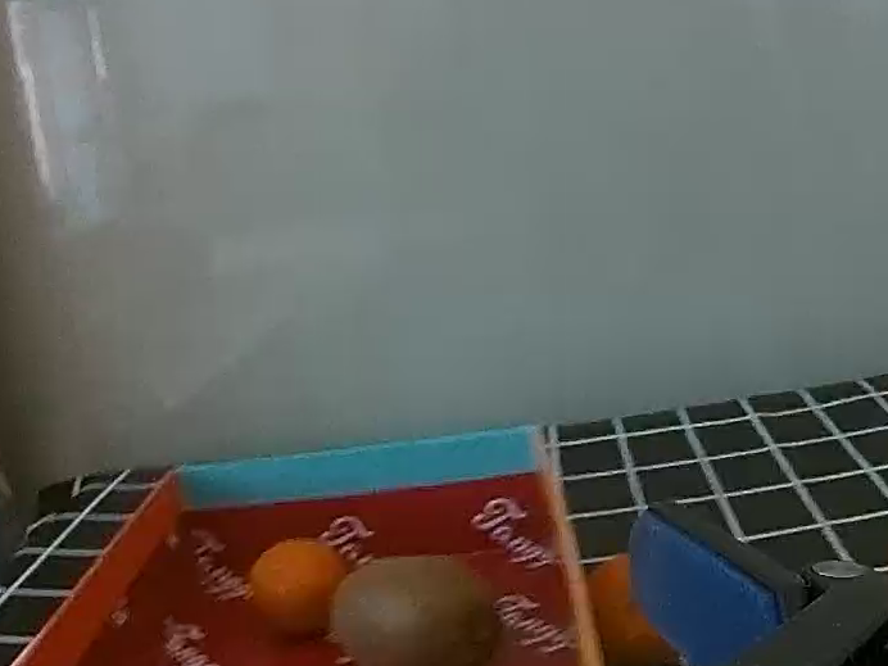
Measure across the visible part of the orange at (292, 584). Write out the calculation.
Actual size ≈ 4.1 cm
Edges: (275, 632), (310, 537)
Size in the image = sqrt((310 - 275)^2 + (632 - 537)^2) = 101 px
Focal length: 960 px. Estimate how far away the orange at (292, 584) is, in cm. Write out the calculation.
Distance = focal length * actual size / size in the image = 960 * 4.1 / 101 = 39.0 cm
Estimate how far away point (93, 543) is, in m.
0.508
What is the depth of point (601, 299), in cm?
57.9
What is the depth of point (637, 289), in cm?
57.3
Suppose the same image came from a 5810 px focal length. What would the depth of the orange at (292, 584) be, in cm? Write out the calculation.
Distance = focal length * actual size / size in the image = 5810 * 4.1 / 101 = 235.9 cm
